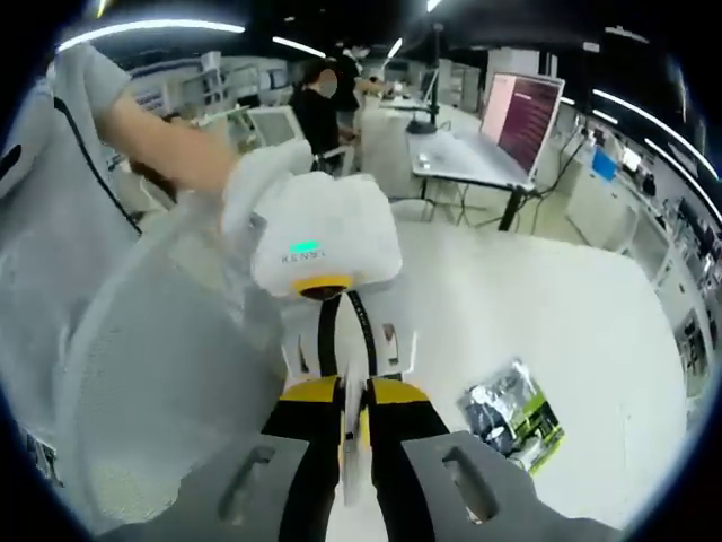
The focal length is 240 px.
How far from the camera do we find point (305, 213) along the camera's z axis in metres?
0.09

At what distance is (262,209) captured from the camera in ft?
0.31

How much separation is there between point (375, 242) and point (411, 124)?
652mm

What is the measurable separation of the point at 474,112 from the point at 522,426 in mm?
5248

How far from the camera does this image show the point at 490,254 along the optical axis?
1.372ft

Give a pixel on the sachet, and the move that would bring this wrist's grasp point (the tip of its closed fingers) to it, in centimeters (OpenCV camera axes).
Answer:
[513,413], offset (18.3, 12.1, 8.2)

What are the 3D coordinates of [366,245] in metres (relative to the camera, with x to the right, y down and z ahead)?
(0.003, -0.010, 0.087)

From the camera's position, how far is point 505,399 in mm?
226

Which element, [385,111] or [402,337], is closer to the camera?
[402,337]

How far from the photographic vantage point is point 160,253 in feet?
0.60

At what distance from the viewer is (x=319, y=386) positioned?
0.10 m

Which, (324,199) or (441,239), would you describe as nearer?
(324,199)

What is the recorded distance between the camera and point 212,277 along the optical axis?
0.26 meters

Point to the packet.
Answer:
(354,398)

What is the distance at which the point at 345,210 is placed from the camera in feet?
0.30

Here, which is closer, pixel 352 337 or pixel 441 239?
pixel 352 337

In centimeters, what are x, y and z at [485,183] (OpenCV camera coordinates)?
(24.5, -16.9, 38.7)

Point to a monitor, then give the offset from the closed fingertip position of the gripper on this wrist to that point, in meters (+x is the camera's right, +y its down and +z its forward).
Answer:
[522,113], offset (0.348, -0.400, 0.210)

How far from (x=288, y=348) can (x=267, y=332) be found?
0.18m

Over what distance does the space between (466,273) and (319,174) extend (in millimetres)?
353
